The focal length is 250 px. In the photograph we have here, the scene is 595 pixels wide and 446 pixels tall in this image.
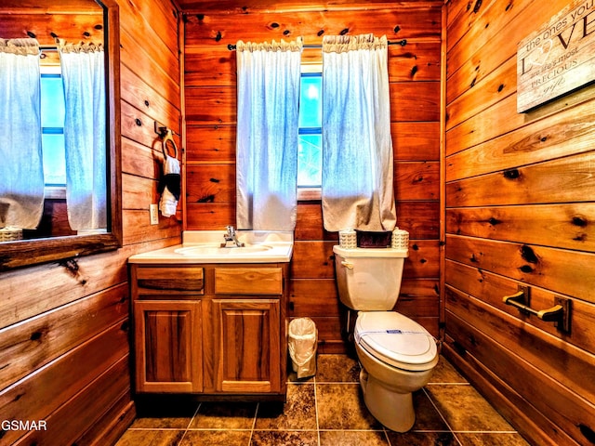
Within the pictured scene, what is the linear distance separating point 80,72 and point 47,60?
135mm

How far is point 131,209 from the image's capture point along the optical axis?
4.10ft

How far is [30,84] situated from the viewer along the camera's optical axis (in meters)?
0.79

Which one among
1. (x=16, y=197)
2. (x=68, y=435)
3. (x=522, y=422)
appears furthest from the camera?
(x=522, y=422)

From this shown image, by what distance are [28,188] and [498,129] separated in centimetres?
199

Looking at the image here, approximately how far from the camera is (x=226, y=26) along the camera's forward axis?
5.73 ft

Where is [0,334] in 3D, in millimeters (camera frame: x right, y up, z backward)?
(-859, -321, -719)

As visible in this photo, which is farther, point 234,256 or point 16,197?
point 234,256

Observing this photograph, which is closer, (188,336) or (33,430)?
(33,430)

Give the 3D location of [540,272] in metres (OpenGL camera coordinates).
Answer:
(1.02, -0.21, -1.05)

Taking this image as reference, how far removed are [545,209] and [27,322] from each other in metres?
1.94

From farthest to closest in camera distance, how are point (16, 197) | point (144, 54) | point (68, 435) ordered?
point (144, 54) → point (68, 435) → point (16, 197)

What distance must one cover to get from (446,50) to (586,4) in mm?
963

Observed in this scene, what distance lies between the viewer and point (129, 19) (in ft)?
4.07

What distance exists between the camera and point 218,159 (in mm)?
1787

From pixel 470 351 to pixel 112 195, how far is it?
6.89 ft

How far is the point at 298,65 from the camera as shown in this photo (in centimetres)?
167

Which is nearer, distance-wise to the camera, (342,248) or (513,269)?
(513,269)

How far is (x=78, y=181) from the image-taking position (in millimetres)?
980

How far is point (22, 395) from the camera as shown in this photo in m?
0.77

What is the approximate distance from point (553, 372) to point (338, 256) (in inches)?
41.2

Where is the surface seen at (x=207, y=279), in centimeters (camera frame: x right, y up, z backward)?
(-43, -27, -120)

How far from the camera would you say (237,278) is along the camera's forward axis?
3.90ft
